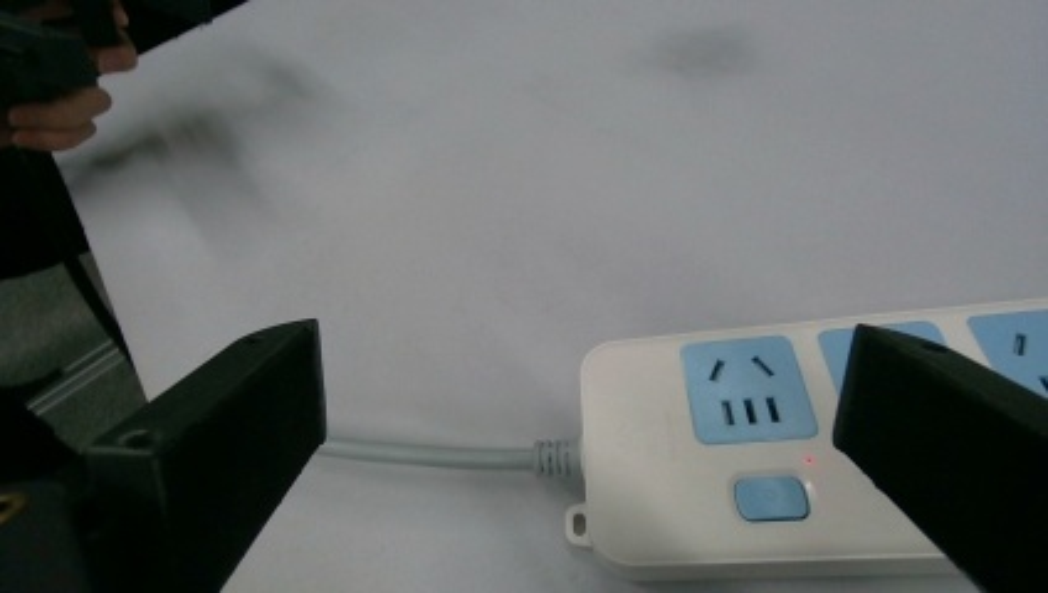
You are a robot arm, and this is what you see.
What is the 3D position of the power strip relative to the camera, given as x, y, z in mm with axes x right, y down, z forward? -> (57, 55, 147)
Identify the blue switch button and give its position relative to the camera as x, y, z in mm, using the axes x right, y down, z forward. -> (67, 54, 145)
